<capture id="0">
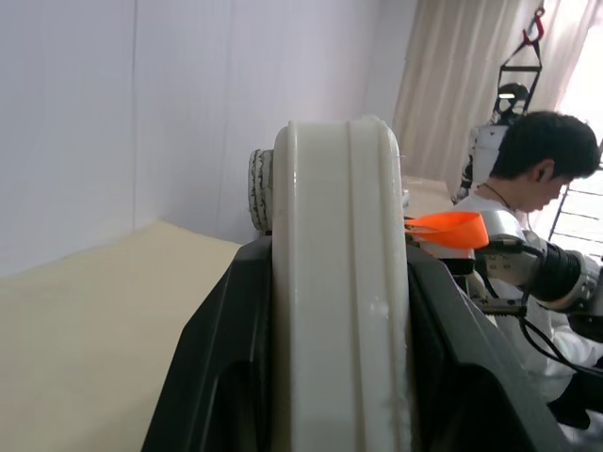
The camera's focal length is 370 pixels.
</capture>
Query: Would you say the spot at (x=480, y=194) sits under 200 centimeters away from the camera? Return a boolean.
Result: true
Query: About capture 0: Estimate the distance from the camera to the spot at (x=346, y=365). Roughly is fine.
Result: 6 centimeters
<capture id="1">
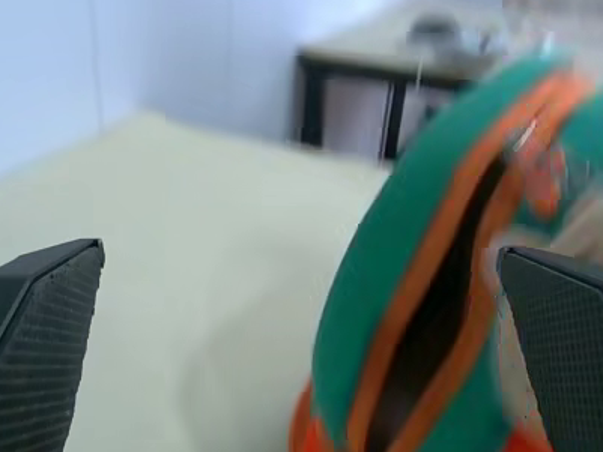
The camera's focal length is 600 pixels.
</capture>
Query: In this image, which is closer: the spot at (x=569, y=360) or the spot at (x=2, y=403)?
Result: the spot at (x=2, y=403)
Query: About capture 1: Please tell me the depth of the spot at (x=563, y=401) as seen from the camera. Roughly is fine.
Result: 9 centimeters
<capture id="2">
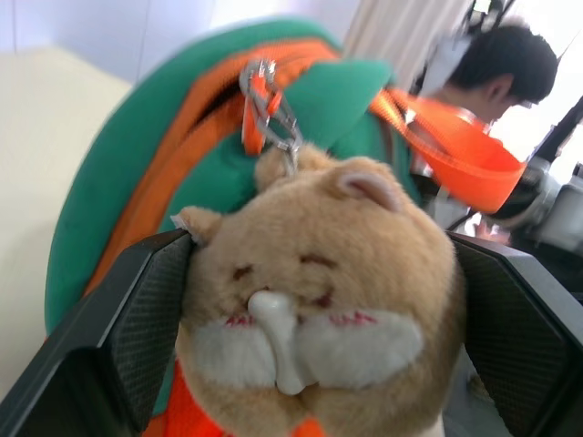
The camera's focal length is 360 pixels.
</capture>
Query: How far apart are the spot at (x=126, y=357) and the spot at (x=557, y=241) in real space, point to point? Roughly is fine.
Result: 31 centimeters
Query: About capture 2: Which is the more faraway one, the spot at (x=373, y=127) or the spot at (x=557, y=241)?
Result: the spot at (x=557, y=241)
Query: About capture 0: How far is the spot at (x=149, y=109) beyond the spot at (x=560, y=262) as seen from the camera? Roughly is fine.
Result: 44 centimeters
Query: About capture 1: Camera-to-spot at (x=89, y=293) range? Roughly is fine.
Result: 9 centimeters
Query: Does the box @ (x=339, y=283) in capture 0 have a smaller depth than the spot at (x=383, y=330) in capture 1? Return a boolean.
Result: true
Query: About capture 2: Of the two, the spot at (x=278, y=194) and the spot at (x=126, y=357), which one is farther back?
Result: the spot at (x=278, y=194)
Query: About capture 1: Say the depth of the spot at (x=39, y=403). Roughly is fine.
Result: 7 centimeters
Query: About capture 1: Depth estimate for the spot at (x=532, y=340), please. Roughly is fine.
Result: 10 centimeters
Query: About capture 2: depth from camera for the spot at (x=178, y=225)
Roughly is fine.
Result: 10 centimeters
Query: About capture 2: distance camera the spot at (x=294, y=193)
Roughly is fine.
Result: 8 centimeters
